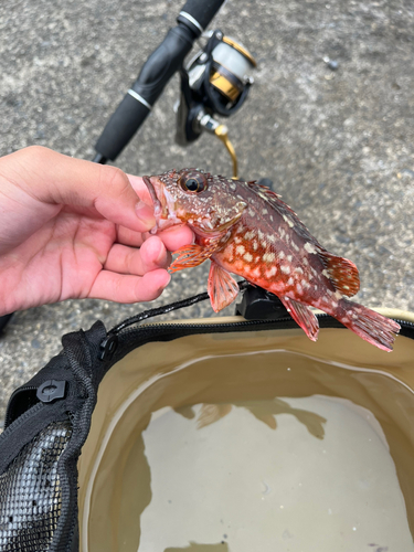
[request] Is the spinning reel near (213, 89) or the fish near (261, 251) the nearer one?
[reply] the fish
[request] Tell me the distance from the camera to the spot at (274, 159).
[reply] ~20.2 inches
[request] Which lies at a shorter distance from the camera: the spot at (93, 250) or the spot at (75, 379)?
[reply] the spot at (75, 379)
[request] What's the depth to the spot at (128, 113)?
[reply] ~15.1 inches
[request] distance between the fish near (261, 251) and the spinning reel near (213, 89)?
[reply] ~5.7 inches
